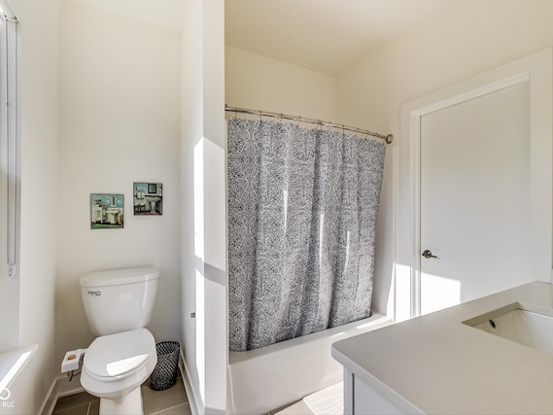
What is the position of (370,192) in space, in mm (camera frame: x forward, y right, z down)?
(2009, 736, -113)

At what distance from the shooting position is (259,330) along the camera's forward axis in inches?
63.6

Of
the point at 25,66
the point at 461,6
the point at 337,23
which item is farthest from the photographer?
the point at 337,23

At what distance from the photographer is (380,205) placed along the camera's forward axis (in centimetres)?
216

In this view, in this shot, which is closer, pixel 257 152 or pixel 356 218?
pixel 257 152

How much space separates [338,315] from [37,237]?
193 centimetres

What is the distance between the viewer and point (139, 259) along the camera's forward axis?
196 cm

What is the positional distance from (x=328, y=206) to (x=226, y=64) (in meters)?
1.48

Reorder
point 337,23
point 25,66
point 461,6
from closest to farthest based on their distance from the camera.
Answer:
point 25,66 < point 461,6 < point 337,23

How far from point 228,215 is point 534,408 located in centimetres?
134

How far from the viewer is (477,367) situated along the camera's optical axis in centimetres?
56

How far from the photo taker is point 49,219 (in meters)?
1.60

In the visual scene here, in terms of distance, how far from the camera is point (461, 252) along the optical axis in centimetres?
169

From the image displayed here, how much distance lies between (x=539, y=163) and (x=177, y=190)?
2263mm

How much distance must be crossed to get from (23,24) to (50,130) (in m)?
0.55

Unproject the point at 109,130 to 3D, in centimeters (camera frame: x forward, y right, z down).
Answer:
(188, -120, -55)

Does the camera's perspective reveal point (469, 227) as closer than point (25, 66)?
No

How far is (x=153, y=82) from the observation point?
6.61 ft

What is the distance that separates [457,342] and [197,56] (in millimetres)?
1662

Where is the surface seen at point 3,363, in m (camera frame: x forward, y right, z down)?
(1.16, -1.20, 0.68)

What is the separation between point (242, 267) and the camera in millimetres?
1551

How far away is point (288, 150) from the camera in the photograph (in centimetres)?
163

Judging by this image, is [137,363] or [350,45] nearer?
[137,363]
